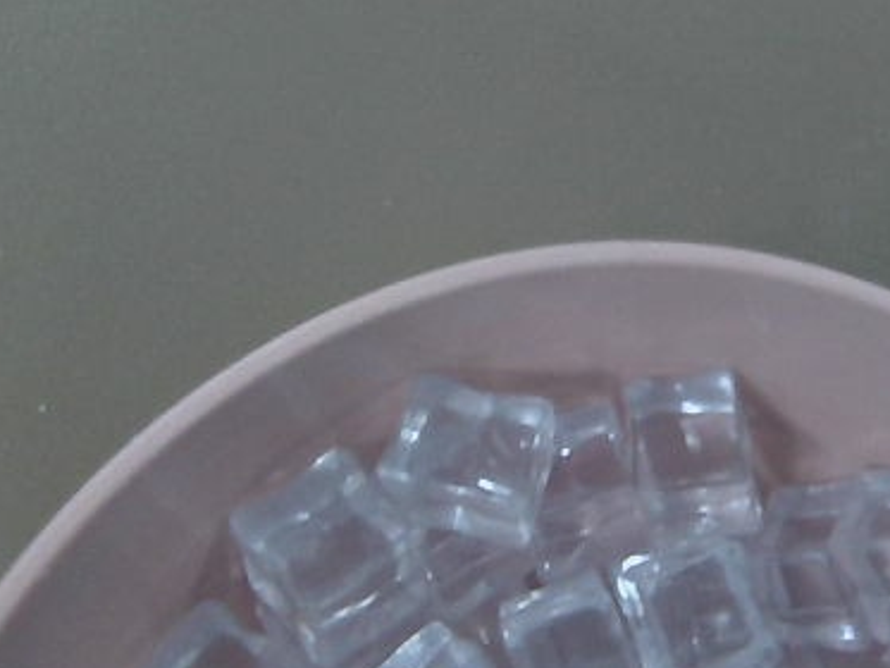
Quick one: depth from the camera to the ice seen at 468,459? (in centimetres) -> I'd estimate 18.5 cm.
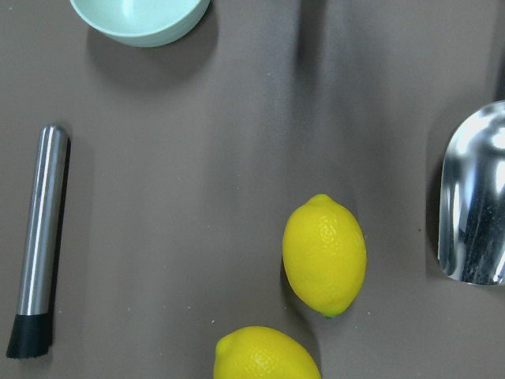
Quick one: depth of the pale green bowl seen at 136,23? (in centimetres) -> I'd estimate 36.4 cm.
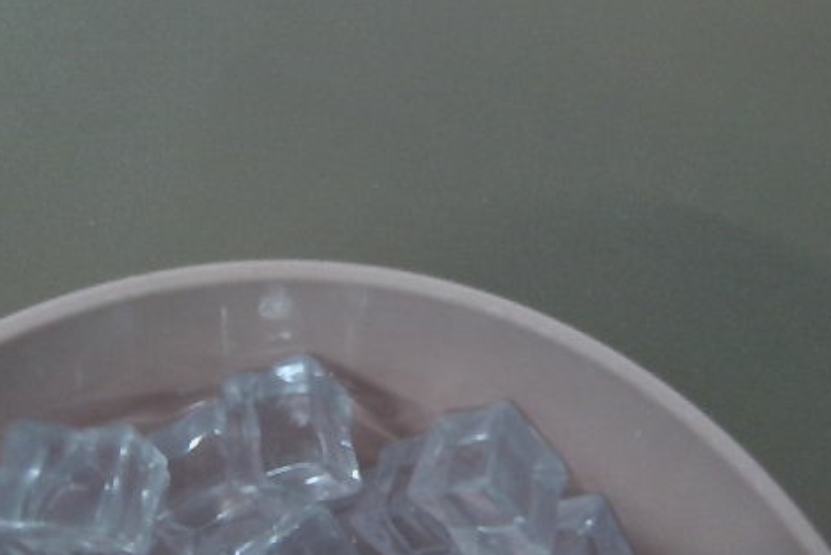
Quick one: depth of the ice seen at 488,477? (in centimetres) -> I'd estimate 16.2 cm.
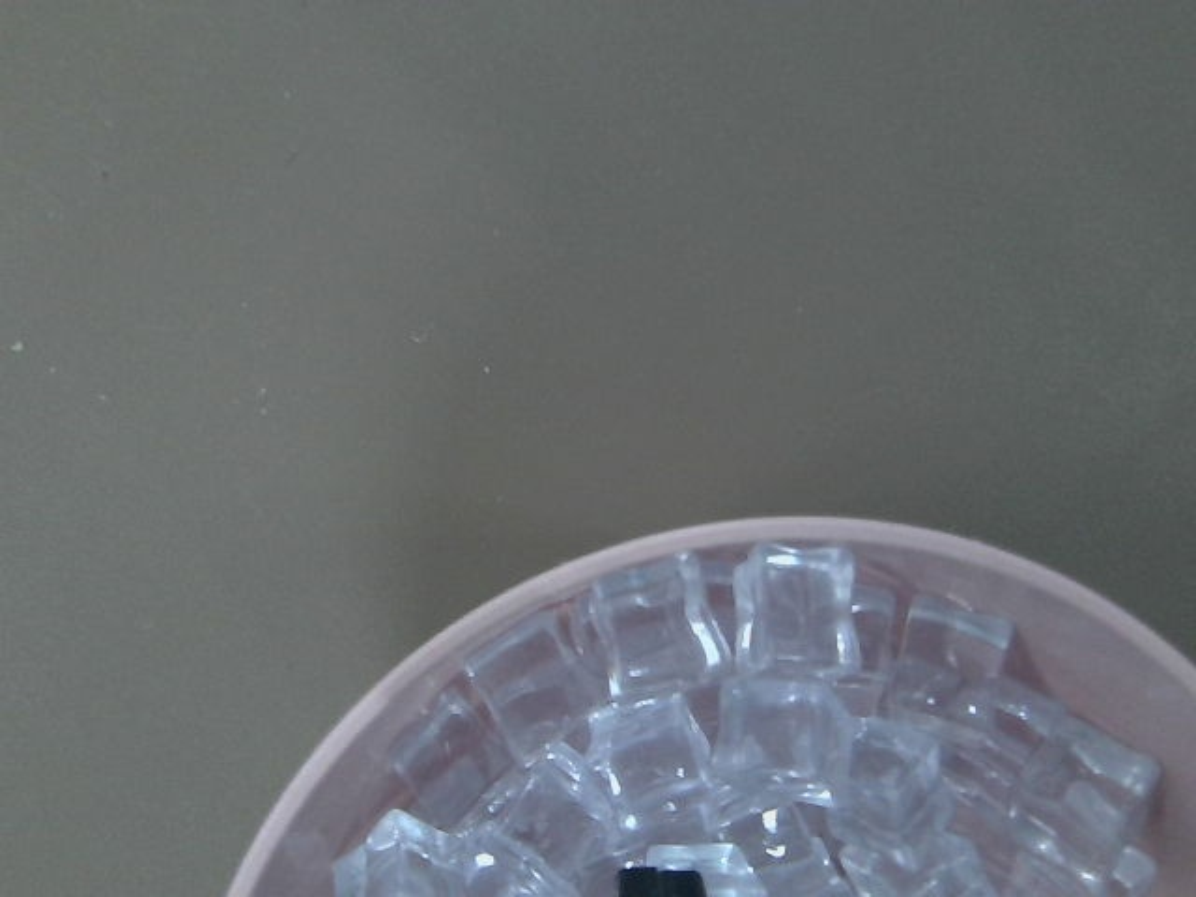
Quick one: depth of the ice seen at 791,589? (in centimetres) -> I'd estimate 17.7 cm.
